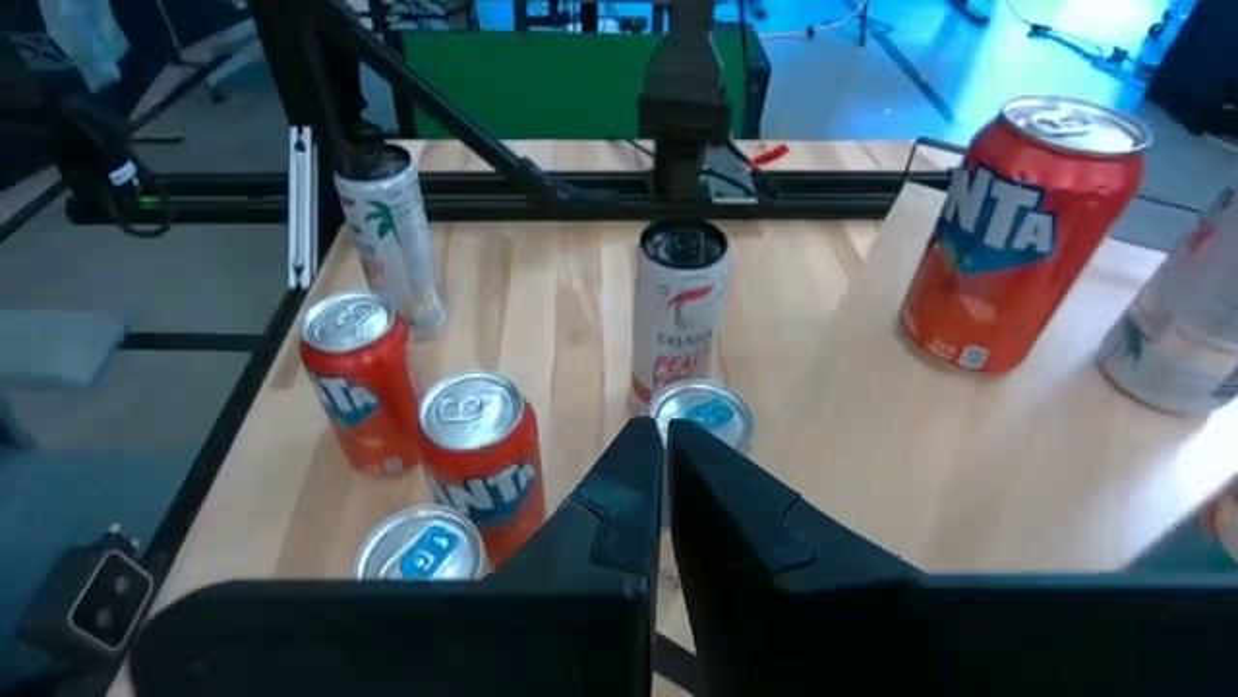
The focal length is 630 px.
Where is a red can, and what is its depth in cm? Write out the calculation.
Location: (1047, 177)
Endpoints: (951, 183), (1080, 268)
Size in the image = sqrt((1080 - 951)**2 + (268 - 183)**2) = 154 px
Actual size ~ 6.4 cm
Distance from the camera = focal length * actual size / size in the image = 630 * 6.4 / 154 = 26.2 cm
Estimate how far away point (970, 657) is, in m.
0.035
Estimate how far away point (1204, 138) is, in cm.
275.0
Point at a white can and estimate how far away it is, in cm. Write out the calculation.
Location: (681, 252)
Endpoints: (635, 314), (718, 319)
Size in the image = sqrt((718 - 635)**2 + (319 - 314)**2) = 83 px
Actual size ~ 5.2 cm
Distance from the camera = focal length * actual size / size in the image = 630 * 5.2 / 83 = 39.5 cm
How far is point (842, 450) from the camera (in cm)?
28.3
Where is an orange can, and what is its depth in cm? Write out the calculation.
Location: (478, 419)
Endpoints: (429, 475), (540, 463)
Size in the image = sqrt((540 - 429)**2 + (475 - 463)**2) = 112 px
Actual size ~ 5.9 cm
Distance from the camera = focal length * actual size / size in the image = 630 * 5.9 / 112 = 33.2 cm
